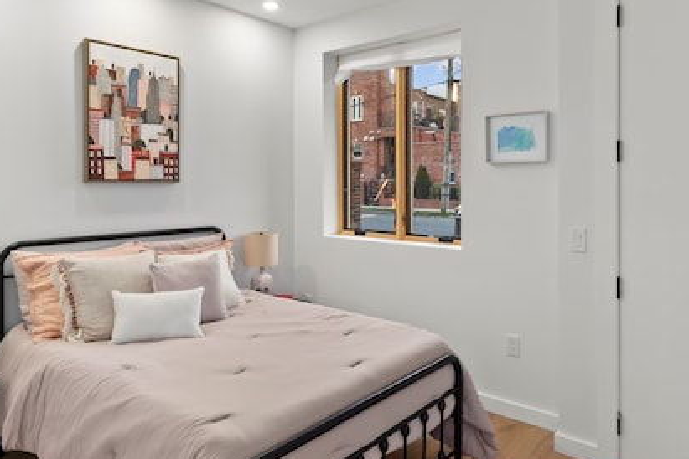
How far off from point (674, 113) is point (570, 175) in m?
0.56

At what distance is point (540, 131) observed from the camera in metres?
2.88

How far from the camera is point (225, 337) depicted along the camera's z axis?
2.66m

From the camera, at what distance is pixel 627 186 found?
2471 millimetres

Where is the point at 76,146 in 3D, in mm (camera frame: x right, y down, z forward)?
(-1541, -488, 3113)

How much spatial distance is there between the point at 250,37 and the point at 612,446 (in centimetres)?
357

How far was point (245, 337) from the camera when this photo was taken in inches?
105

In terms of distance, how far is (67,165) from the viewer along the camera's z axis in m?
3.09

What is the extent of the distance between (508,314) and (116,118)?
2.66m

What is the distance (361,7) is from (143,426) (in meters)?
3.10

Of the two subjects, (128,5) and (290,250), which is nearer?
(128,5)

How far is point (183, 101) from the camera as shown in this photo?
3.59 metres

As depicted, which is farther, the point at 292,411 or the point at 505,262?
the point at 505,262

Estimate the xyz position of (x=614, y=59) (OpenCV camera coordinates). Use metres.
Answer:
(1.34, -0.84, 2.45)

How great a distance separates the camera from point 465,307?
340 cm

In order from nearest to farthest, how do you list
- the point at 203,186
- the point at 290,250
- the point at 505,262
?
the point at 505,262
the point at 203,186
the point at 290,250

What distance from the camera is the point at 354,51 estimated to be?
4.09 metres

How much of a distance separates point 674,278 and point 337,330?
1.63 meters

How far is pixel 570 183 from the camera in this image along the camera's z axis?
2.68 meters

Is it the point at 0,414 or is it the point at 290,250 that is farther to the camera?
the point at 290,250

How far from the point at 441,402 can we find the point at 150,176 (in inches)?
88.2

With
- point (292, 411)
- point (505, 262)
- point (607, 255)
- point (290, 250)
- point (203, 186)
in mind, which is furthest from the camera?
point (290, 250)

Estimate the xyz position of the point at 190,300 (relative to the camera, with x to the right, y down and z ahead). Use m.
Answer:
(-0.77, 0.35, 2.73)
